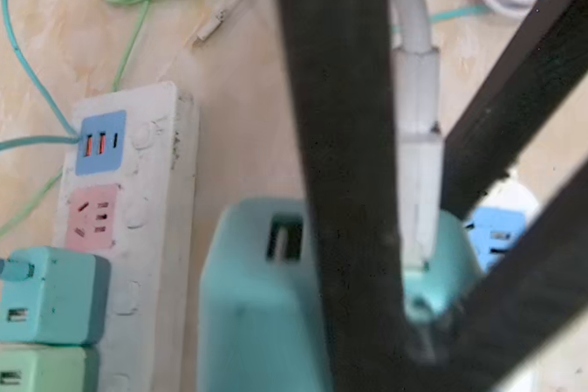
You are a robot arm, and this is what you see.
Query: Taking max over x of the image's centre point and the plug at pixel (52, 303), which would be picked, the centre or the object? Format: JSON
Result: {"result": "the centre"}
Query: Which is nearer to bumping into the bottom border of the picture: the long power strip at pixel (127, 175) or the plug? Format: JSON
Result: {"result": "the plug"}
